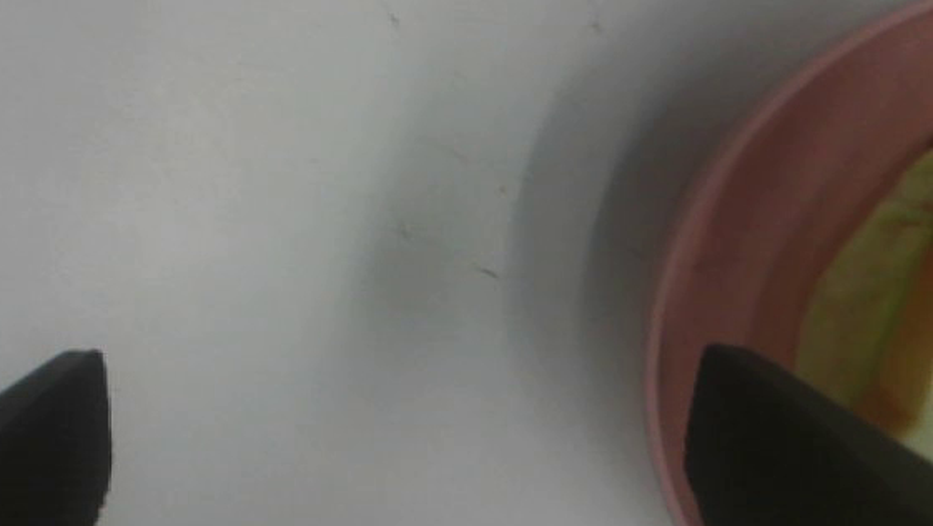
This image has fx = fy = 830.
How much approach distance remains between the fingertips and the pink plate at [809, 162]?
12.4 centimetres.
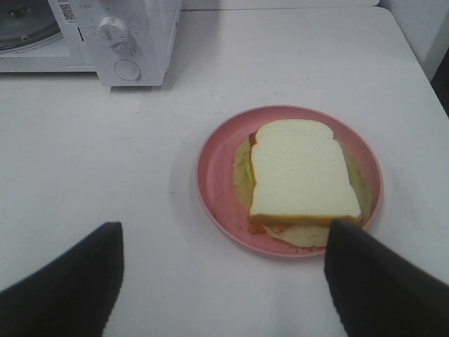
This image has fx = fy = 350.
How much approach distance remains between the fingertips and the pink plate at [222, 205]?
25.4 centimetres.
